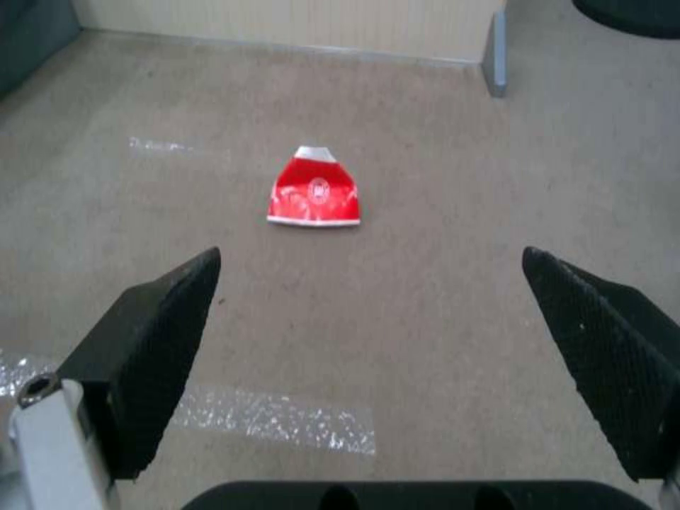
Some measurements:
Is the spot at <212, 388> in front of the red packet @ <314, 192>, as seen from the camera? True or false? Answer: True.
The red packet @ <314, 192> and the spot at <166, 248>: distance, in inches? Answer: 10.2
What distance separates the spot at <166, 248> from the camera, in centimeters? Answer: 57.0
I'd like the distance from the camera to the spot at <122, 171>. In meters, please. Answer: 0.683
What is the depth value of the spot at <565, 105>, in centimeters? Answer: 84.8
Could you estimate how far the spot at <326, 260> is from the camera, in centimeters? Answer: 55.8
